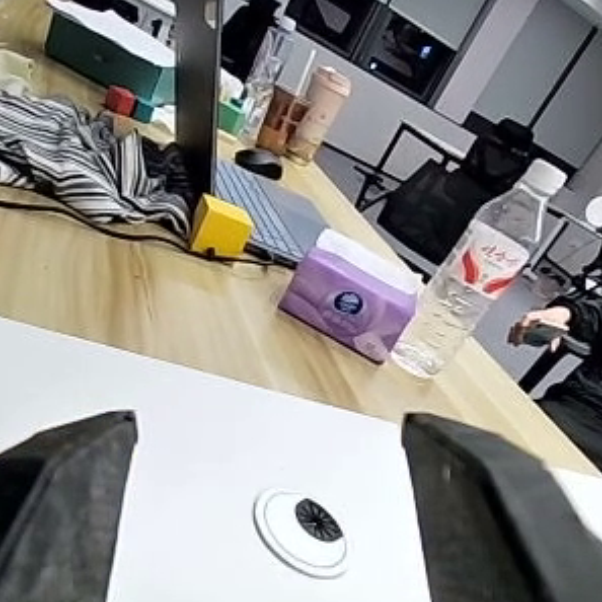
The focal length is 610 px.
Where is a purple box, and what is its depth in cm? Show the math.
Location: (345, 292)
Endpoints: (299, 265), (407, 325)
Span in the image = sqrt((407 - 299)^2 + (325 - 265)^2) = 124 px
Real span ≈ 12.0 cm
Distance from the camera = focal length * real span / span in the image = 610 * 12.0 / 124 = 59.0 cm
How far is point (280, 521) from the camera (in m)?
0.327
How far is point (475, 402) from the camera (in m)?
0.651
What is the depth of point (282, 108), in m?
1.220
